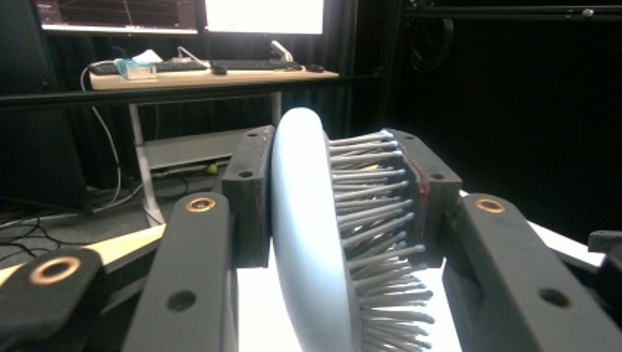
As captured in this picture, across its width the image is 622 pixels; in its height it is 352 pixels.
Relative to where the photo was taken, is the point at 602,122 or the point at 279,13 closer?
the point at 602,122

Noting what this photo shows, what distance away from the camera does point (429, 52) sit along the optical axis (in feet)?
4.710

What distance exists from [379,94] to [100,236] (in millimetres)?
1512

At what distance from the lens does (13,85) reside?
1.190 m

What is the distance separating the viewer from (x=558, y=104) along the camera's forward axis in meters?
1.043

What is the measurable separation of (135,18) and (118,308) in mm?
1636

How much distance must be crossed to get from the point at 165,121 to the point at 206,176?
0.502 metres

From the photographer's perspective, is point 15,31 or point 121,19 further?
point 121,19

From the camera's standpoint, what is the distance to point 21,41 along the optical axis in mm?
1134

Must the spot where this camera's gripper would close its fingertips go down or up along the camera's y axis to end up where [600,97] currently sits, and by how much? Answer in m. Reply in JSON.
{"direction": "up", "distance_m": 0.233}

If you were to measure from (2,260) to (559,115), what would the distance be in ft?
7.312

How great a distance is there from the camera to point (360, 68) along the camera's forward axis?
1.504 meters

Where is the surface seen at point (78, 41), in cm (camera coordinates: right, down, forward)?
(-116.7, -67.6, 158.0)

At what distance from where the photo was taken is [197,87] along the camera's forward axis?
3.546 feet

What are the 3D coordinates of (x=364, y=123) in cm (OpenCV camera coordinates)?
(26.7, -26.8, 161.4)

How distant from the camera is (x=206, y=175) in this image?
7.082ft

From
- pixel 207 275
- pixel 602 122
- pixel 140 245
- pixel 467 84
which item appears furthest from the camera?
pixel 467 84

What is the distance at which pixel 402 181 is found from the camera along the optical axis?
0.314ft

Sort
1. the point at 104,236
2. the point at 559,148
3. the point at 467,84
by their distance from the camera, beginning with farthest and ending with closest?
the point at 104,236 > the point at 467,84 > the point at 559,148

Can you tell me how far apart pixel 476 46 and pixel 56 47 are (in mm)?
1932

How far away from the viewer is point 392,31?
141.3 cm

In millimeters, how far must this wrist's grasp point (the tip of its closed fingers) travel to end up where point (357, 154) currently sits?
11

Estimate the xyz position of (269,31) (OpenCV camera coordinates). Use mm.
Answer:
(-220, -749, 1634)

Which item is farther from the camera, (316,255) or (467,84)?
(467,84)

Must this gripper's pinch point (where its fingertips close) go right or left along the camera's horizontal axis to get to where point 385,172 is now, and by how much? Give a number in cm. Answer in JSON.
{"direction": "right", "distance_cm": 1.8}

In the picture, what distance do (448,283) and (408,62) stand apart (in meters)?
1.633

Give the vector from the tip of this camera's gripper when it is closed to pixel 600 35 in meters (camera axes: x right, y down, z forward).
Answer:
(0.837, -0.407, 0.817)
